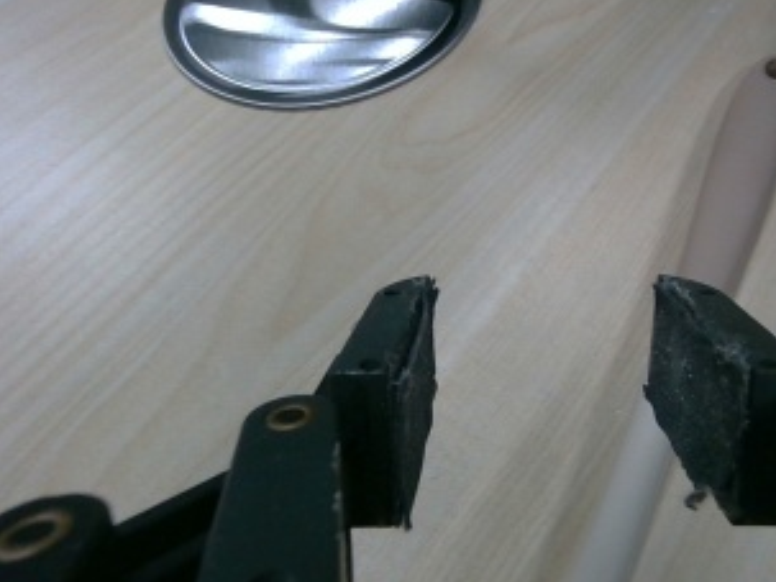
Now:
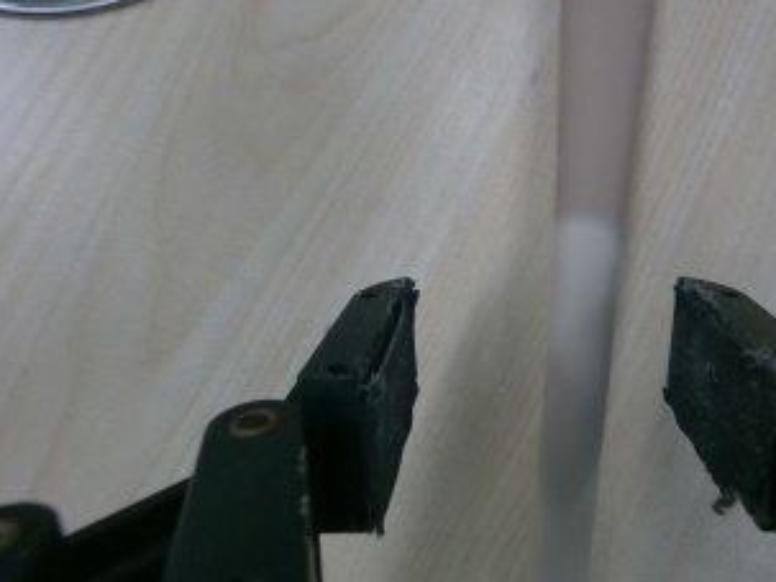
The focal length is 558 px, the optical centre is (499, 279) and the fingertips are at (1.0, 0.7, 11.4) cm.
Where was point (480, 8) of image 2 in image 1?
[561, 140]
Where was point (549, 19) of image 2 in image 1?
[608, 154]
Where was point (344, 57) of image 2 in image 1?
[462, 156]
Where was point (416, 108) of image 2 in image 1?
[506, 194]
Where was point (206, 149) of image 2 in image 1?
[350, 200]
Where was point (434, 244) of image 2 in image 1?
[504, 285]
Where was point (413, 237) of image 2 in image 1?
[490, 277]
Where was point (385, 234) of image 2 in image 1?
[469, 273]
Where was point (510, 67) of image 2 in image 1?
[577, 179]
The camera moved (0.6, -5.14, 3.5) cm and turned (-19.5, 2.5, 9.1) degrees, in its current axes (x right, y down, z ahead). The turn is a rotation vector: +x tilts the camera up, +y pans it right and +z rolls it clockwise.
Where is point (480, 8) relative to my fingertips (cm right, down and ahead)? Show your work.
In image 1: (561, 140)
Lens distortion: small
Corrected for the turn = (561, 140) rotated by (19.5, -2.5, -9.1) degrees = (501, -96)
Shift in y = -96 - 8 = -104 px
Pixels from centre = -96 - 279 = -375 px
Depth = (focal length * move down - pixels from centre * move ahead) / shift = (558 * (-5.14) - (-375) * 3.5) / (-104) = (-2868.12 - (-1312.5)) / (-104) = -1555.62 / (-104) = 15.0 cm
Right of the camera = (x - centre x) * depth / focal length = (480 - 499) * 15.0 / 558 = -0.5 cm
Down from the camera = (y - centre y) * depth / focal length = (8 - 279) * 15.0 / 558 = -7.3 cm
From the fingertips = (right, down, depth) - fingertips = (-0.5, -7.3, 15.0) - (1.0, 0.7, 11.4) = (-1.5, -8.0, 3.6) cm
Is that point where the fingertips would close? no
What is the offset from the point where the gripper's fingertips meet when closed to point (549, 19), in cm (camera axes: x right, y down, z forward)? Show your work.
In image 1: (608, 154)
Lens distortion: small
Corrected for the turn = (608, 154) rotated by (19.5, -2.5, -9.1) degrees = (557, -86)
Shift in y = -86 - 19 = -105 px
Pixels from centre = -86 - 279 = -365 px
Depth = (focal length * move down - pixels from centre * move ahead) / shift = (558 * (-5.14) - (-365) * 3.5) / (-105) = (-2868.12 - (-1277.5)) / (-105) = -1590.62 / (-105) = 15.1 cm
Right of the camera = (x - centre x) * depth / focal length = (549 - 499) * 15.1 / 558 = 1.4 cm
Down from the camera = (y - centre y) * depth / focal length = (19 - 279) * 15.1 / 558 = -7.0 cm
From the fingertips = (right, down, depth) - fingertips = (1.4, -7.0, 15.1) - (1.0, 0.7, 11.4) = (0.4, -7.7, 3.7) cm
Is that point where the fingertips would close? no
